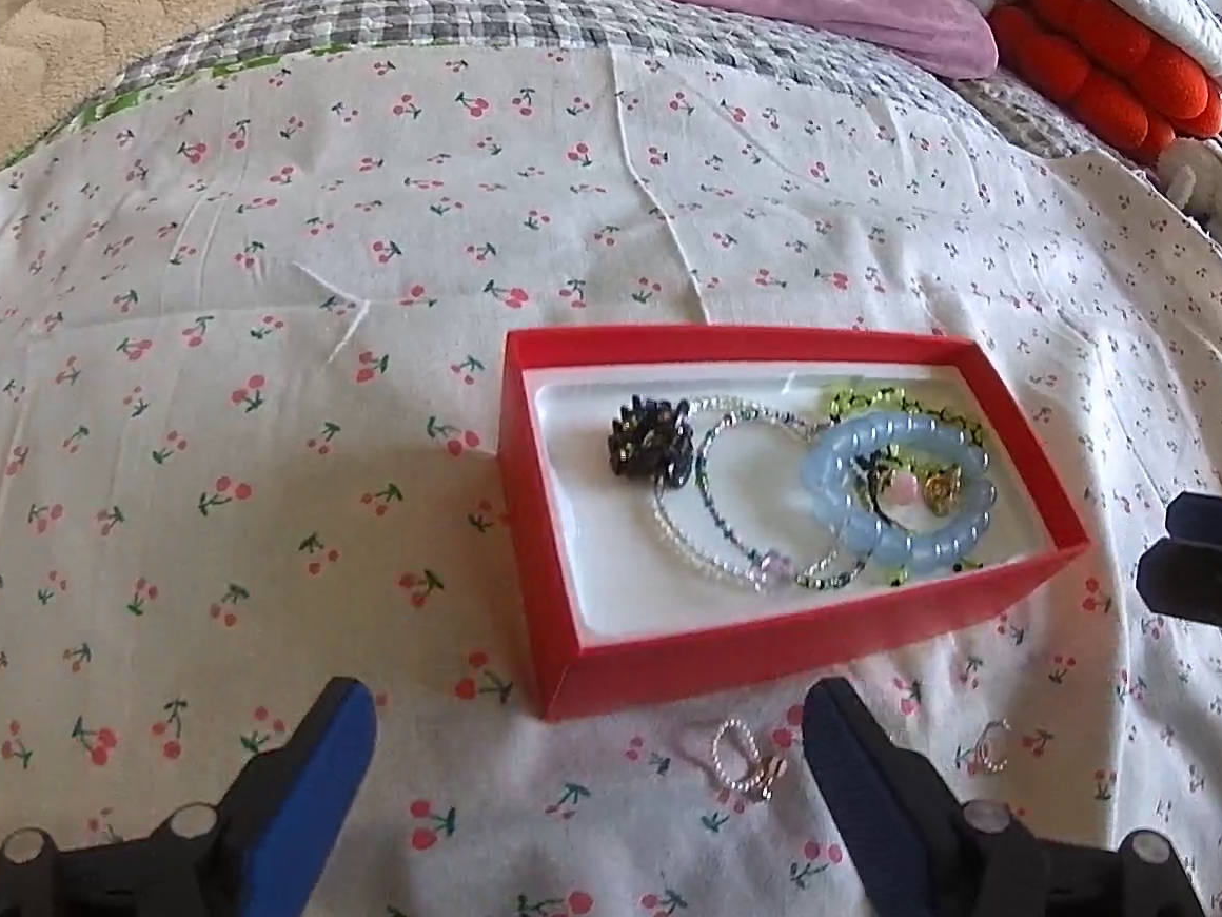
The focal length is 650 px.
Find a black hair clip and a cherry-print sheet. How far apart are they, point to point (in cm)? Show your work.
Black hair clip: pixel (650, 442), depth ~ 16.7 cm
Cherry-print sheet: pixel (158, 461), depth ~ 18.5 cm
Gap in the image plane ~ 16.1 cm
Depth gap = 18.5 - 16.7 = 1.8 cm
Distance = sqrt(gap in the image plane**2 + depth gap**2) = sqrt(16.1**2 + 1.8**2) = 16.2 cm
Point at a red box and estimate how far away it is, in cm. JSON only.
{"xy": [586, 675], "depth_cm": 13.8}
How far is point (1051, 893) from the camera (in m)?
0.054
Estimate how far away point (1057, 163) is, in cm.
40.9
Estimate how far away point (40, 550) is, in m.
0.165
